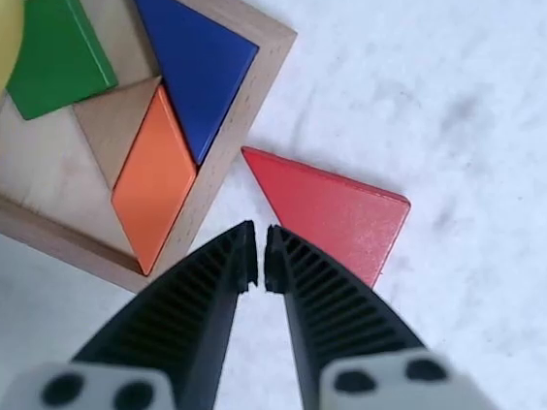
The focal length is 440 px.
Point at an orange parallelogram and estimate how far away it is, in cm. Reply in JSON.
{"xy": [155, 181], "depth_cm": 16.4}
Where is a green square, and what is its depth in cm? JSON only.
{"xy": [56, 49], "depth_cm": 15.1}
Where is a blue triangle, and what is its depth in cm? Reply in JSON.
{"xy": [193, 49], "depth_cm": 15.2}
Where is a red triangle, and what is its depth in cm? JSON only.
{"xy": [338, 211], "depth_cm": 17.3}
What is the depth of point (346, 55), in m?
0.162
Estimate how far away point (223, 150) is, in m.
0.163
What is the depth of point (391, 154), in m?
0.174
